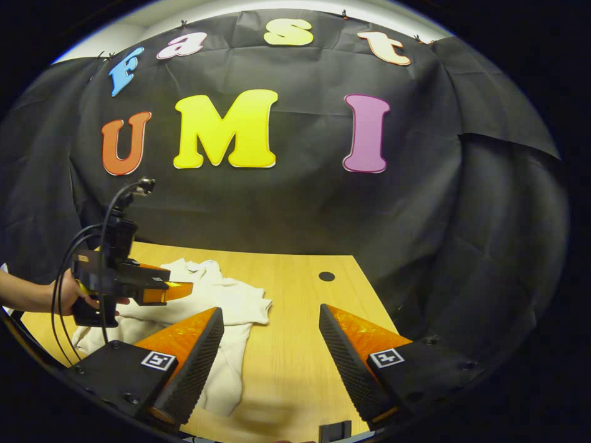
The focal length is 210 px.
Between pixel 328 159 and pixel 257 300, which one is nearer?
pixel 257 300

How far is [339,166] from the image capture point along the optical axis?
621 millimetres

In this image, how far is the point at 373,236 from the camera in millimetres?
733

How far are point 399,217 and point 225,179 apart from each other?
642 mm

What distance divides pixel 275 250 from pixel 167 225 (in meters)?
0.446

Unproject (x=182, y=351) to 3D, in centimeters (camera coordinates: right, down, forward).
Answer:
(-5.6, 7.8, 7.1)

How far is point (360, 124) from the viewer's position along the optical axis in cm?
56.0

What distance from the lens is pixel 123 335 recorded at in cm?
24.1

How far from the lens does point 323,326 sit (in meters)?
0.131

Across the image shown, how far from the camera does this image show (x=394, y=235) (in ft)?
2.321

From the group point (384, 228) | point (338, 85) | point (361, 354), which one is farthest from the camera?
point (384, 228)

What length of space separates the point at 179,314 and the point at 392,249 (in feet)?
2.475

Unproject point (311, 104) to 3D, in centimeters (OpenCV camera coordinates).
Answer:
(6.4, -42.6, 53.8)

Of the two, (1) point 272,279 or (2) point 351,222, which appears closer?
(1) point 272,279

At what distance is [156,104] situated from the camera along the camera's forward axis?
47.9 cm

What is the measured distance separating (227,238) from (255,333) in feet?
1.419

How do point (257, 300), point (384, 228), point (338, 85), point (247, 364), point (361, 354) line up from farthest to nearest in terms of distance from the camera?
point (384, 228)
point (338, 85)
point (257, 300)
point (247, 364)
point (361, 354)

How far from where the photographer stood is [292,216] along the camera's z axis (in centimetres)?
68.8

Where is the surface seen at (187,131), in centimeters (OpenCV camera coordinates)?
(-34.9, -34.8, 53.5)

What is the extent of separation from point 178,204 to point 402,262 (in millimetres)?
906

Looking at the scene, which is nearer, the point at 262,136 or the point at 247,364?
the point at 247,364

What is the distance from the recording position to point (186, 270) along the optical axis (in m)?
0.565

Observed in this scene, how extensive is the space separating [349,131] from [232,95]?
0.407 metres
